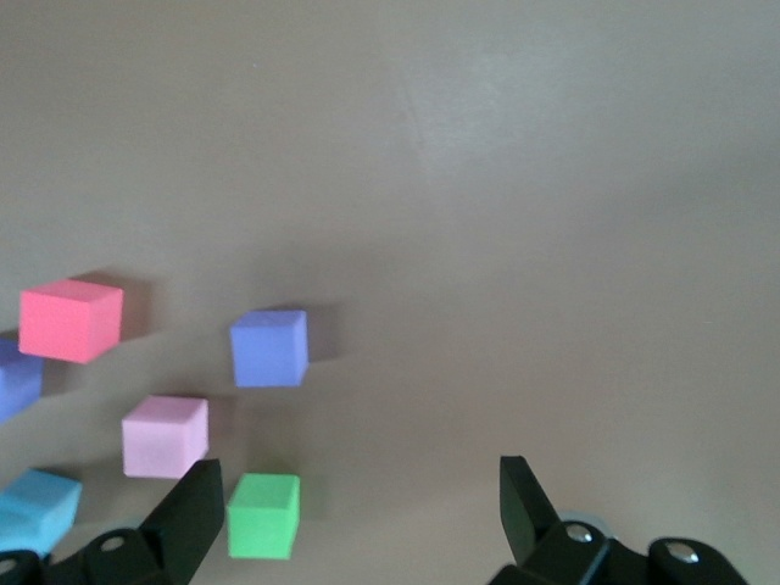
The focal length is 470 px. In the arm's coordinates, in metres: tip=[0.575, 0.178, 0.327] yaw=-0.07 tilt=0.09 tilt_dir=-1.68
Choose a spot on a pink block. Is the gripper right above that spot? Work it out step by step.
Pink block: at (68, 317)
Going straight down, the gripper lands at: (380, 286)
Offset right in the image ≈ -0.285 m
Offset up in the image ≈ -0.014 m
Image right, in the arm's axes = (cos(yaw), sin(yaw)) = (cos(-0.07), sin(-0.07)) = (0.998, -0.070)
Image up, in the arm's axes = (-sin(yaw), cos(yaw)) = (0.070, 0.998)
Move = offset right · image right + offset up · image up = -0.285 · (0.998, -0.070) + (-0.014) · (0.070, 0.998) = (-0.285, 0.006) m
New position = tip + move = (0.575, 0.178) + (-0.285, 0.006) = (0.290, 0.184) m
Length of the move = √((-0.285)² + 0.006²) = 0.285 m
Lined up (within 0.02 m)? 0.285 ≥ 0.02, so no
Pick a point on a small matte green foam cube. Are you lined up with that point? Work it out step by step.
Small matte green foam cube: at (263, 508)
Going straight down, the gripper lands at: (380, 286)
Offset right in the image ≈ -0.121 m
Offset up in the image ≈ -0.219 m
Image right, in the arm's axes = (cos(yaw), sin(yaw)) = (cos(-0.07), sin(-0.07)) = (0.998, -0.070)
Image up, in the arm's axes = (-sin(yaw), cos(yaw)) = (0.070, 0.998)
Move = offset right · image right + offset up · image up = -0.121 · (0.998, -0.070) + (-0.219) · (0.070, 0.998) = (-0.136, -0.210) m
New position = tip + move = (0.575, 0.178) + (-0.136, -0.210) = (0.439, -0.032) m
Length of the move = √((-0.136)² + (-0.210)²) = 0.250 m
Lined up (within 0.02 m)? 0.250 ≥ 0.02, so no
